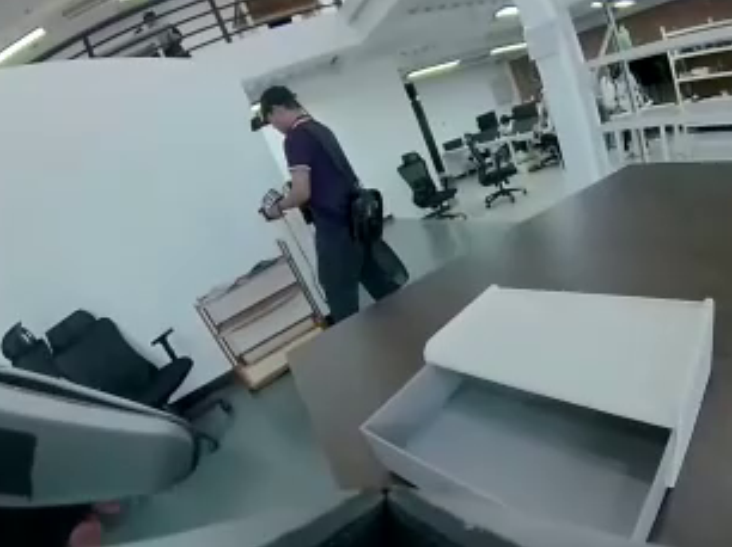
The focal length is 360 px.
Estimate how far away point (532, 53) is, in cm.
214.6
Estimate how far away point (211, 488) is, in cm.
170.9
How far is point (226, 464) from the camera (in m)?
1.85
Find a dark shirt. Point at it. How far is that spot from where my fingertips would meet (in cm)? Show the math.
Where the fingertips would meet: pixel (362, 485), depth ≈ 10.7 cm
Dark shirt: pixel (309, 142), depth ≈ 149.3 cm
Forward = object depth - fingertip depth = 149.3 - 10.7 = 138.6 cm
Right of the fingertips ≈ -32.6 cm
Down from the fingertips ≈ -82.6 cm
Distance = √(forward² + right² + down²) = √(138.6² + (-32.6)² + (-82.6)²) = 164.6 cm
